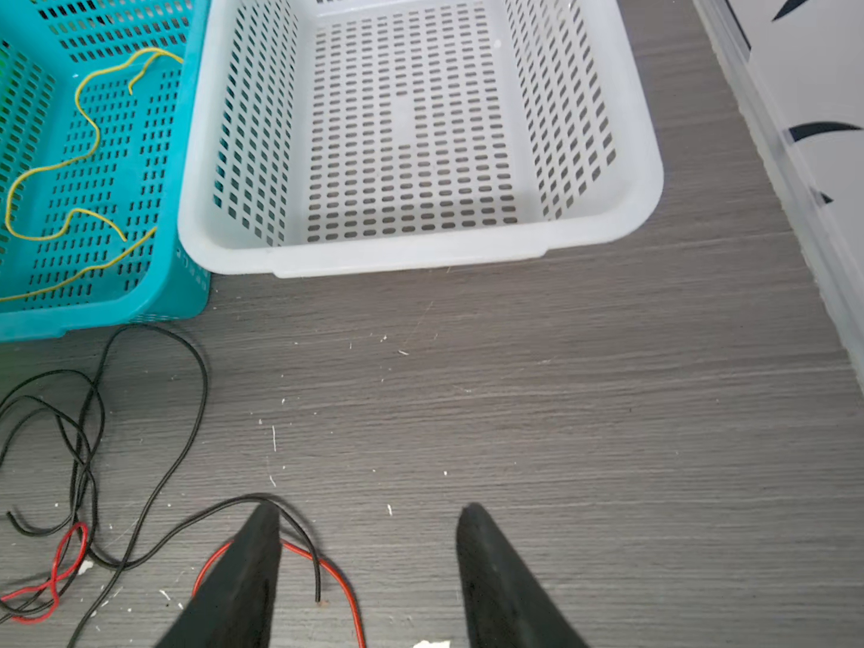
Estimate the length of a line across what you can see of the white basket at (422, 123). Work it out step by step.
Actual span: about 26.0 cm
Edges: (195, 103), (645, 103)
Apparent span = 645 - 195 = 450 px
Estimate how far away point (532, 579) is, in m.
0.069
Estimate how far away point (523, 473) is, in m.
0.258
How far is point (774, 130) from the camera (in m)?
0.339
